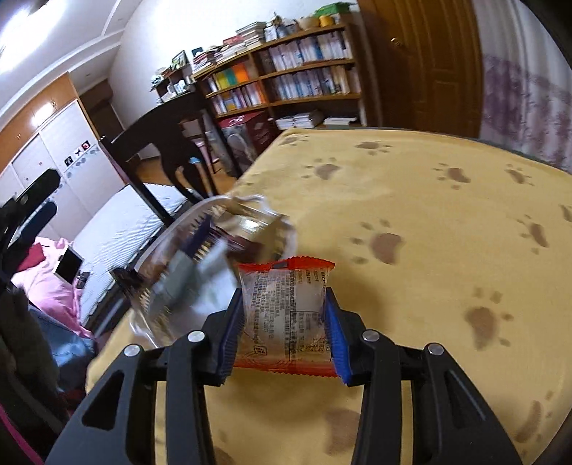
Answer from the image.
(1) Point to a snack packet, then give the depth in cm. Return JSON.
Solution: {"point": [284, 313], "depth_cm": 10.3}
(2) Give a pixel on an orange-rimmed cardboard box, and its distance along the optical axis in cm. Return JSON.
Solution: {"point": null, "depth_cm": null}
